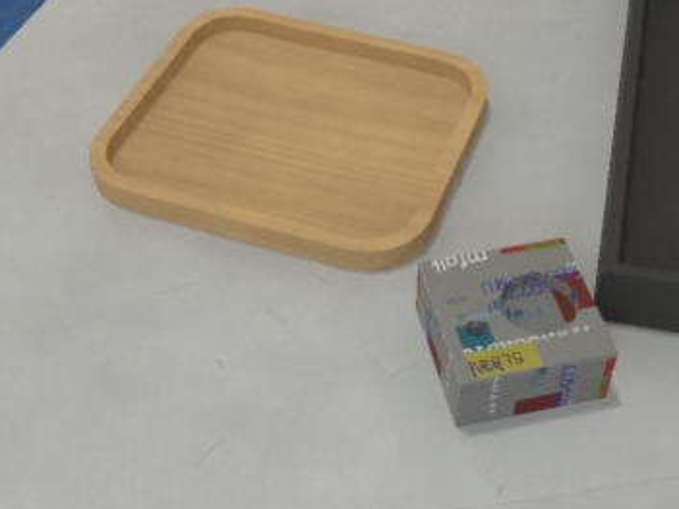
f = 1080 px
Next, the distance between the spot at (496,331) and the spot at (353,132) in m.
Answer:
approximately 0.15 metres
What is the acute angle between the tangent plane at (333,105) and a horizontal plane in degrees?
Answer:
approximately 0°
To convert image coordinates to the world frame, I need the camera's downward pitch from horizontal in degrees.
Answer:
approximately 47°
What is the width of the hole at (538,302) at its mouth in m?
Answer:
approximately 0.03 metres
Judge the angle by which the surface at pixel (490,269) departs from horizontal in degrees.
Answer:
approximately 0°
